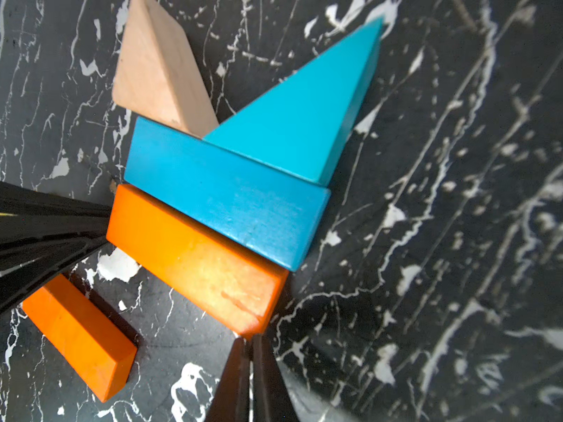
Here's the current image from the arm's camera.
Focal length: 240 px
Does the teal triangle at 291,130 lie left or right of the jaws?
Right
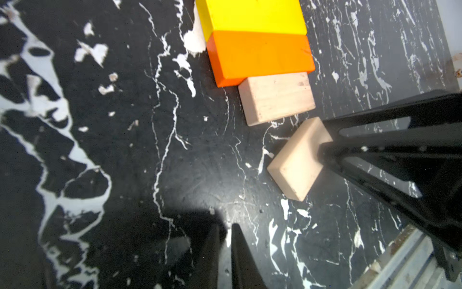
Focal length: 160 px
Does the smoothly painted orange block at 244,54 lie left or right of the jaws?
Right
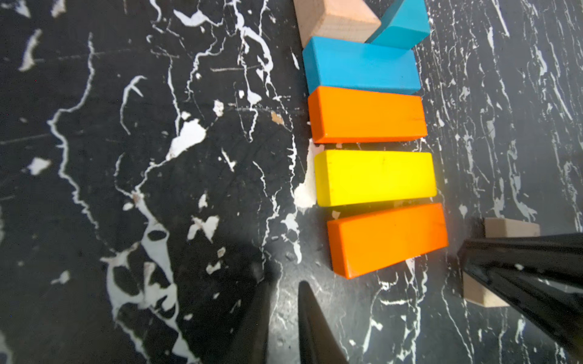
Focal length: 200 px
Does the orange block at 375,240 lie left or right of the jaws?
Right
